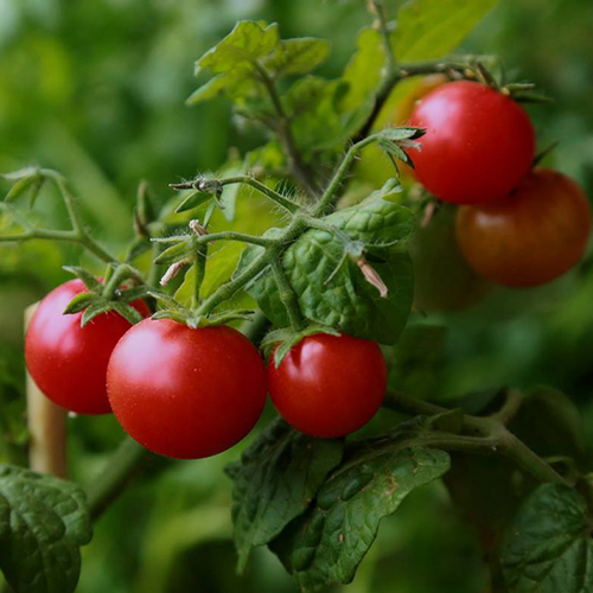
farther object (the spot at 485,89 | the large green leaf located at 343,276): The spot at 485,89
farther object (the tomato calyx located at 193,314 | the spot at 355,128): The spot at 355,128
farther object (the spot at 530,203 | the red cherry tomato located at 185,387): The spot at 530,203
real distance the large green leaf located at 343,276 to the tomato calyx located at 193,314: 27 mm
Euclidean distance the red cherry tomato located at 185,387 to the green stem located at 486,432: 66 mm
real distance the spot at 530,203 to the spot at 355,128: 42 mm
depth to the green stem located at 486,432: 273 mm
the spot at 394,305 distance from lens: 250 mm
